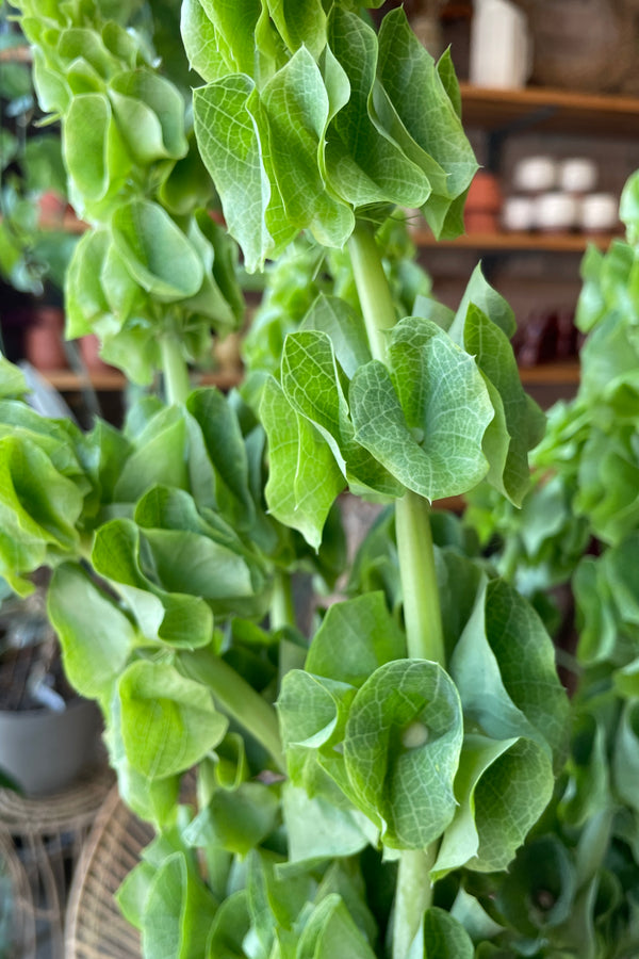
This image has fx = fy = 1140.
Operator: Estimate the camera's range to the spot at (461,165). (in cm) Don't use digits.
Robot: twenty-seven centimetres
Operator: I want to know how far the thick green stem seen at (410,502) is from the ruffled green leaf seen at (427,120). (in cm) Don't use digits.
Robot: nine centimetres
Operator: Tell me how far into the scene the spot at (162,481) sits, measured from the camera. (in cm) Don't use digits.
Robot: thirty centimetres
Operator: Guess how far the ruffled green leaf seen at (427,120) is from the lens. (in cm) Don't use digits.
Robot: twenty-eight centimetres
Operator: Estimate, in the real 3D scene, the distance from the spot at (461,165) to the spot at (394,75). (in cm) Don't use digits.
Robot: three centimetres
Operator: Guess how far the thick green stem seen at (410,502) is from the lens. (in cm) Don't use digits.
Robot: twenty-eight centimetres
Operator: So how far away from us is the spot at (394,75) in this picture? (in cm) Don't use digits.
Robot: twenty-eight centimetres
